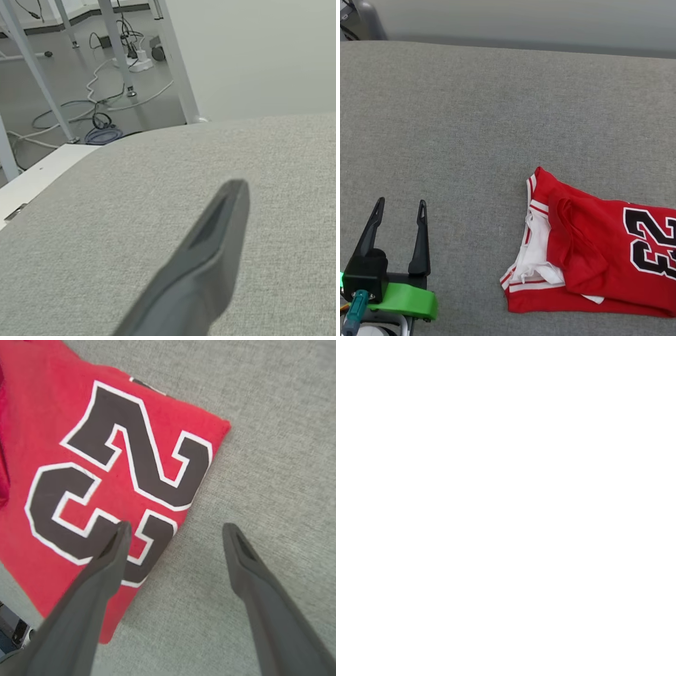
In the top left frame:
The depth of the spot at (86, 271) is 13.0 inches.
In this photo, of the spot at (255, 261) and the spot at (116, 234), the more distant one is the spot at (116, 234).
For the spot at (296, 210) versus the spot at (139, 112), the deeper object is the spot at (139, 112).
Along the camera's viewing axis, the spot at (285, 182) is 13.0 inches out.
Looking through the camera, the spot at (92, 31) is about 112.6 inches away.
The 3D distance between the spot at (285, 182) and the spot at (296, 210) comes to 1.6 inches.
